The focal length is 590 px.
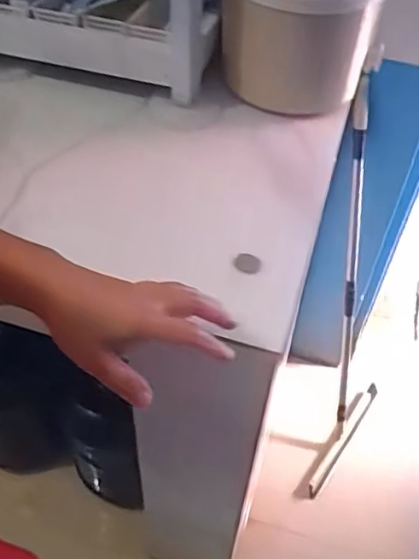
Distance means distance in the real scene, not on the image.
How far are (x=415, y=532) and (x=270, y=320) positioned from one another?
1000 millimetres

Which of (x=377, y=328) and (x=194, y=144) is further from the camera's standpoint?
(x=377, y=328)

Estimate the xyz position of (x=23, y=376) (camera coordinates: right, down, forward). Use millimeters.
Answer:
(-351, 182, 1123)

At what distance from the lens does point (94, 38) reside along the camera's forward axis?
2.661 ft

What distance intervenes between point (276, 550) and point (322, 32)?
1.11 metres

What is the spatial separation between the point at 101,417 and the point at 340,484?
625mm

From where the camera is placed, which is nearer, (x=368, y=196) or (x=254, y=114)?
(x=254, y=114)

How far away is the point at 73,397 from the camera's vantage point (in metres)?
1.12

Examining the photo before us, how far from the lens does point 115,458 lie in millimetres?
1126

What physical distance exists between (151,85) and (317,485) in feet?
3.29

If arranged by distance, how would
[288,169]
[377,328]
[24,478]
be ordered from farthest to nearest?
1. [377,328]
2. [24,478]
3. [288,169]

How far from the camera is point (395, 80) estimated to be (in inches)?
38.11

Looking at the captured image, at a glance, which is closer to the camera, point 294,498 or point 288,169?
point 288,169

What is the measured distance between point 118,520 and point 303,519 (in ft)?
1.38

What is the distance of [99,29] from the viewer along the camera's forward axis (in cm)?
80.7

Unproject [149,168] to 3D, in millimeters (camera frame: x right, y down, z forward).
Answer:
(-82, -154, 804)

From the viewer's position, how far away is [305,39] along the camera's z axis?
30.19 inches

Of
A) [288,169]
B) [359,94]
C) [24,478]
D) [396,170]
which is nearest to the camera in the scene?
[288,169]

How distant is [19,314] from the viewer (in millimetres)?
702

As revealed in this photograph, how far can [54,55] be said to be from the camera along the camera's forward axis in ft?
2.75

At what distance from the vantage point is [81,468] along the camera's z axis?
4.528ft

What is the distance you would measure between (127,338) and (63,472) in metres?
1.03

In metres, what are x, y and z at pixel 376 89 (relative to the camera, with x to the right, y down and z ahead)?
(0.288, -0.329, 0.998)
